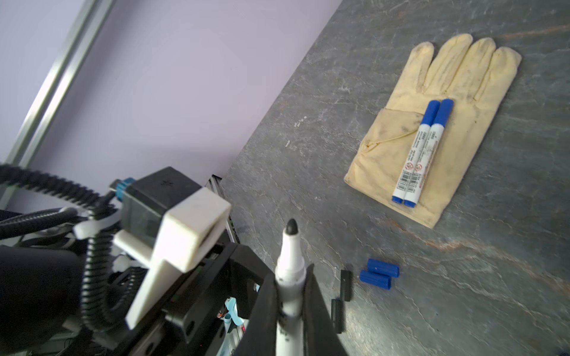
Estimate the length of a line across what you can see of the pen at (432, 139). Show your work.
Actual span ≈ 13.8 cm
Edge pixels: (408, 206), (448, 98)
Apparent span = √((448 − 408)² + (206 − 98)²) = 115 px
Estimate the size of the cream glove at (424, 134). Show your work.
Actual span ≈ 23.1 cm
Edge pixels: (387, 206), (472, 44)
Apparent span = √((472 − 387)² + (206 − 44)²) = 183 px
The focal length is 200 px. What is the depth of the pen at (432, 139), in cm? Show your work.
Distance = focal length × actual span ÷ apparent span = 200 × 13.8 ÷ 115 = 24.0 cm
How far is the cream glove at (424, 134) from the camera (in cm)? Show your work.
Distance = focal length × actual span ÷ apparent span = 200 × 23.1 ÷ 183 = 25.2 cm
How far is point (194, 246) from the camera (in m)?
0.095
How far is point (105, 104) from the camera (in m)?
0.454
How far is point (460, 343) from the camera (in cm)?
18.7
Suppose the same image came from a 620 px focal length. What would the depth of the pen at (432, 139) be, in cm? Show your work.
Distance = focal length × actual span ÷ apparent span = 620 × 13.8 ÷ 115 = 74.4 cm
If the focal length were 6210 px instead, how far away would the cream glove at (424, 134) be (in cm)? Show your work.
Distance = focal length × actual span ÷ apparent span = 6210 × 23.1 ÷ 183 = 783.9 cm
